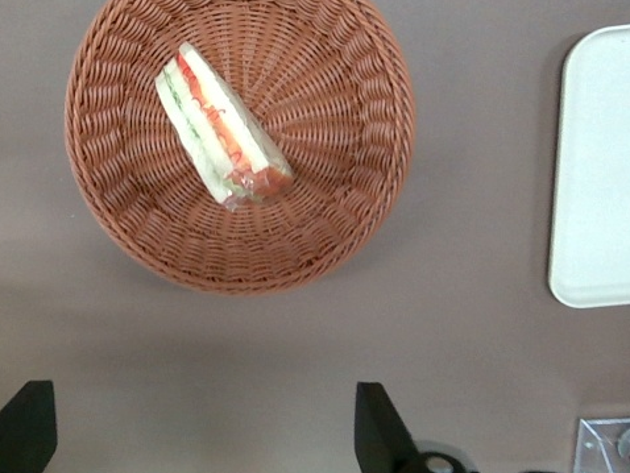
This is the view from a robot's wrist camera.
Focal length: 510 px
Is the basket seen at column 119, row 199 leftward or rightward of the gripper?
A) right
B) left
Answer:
B)
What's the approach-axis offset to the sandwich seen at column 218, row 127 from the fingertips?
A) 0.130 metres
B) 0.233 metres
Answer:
B)
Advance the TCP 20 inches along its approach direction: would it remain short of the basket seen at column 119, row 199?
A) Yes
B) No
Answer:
B)
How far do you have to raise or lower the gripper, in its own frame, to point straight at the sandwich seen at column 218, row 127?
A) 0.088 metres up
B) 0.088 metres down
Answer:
A)
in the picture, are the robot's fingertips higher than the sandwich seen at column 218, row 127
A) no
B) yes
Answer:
A)
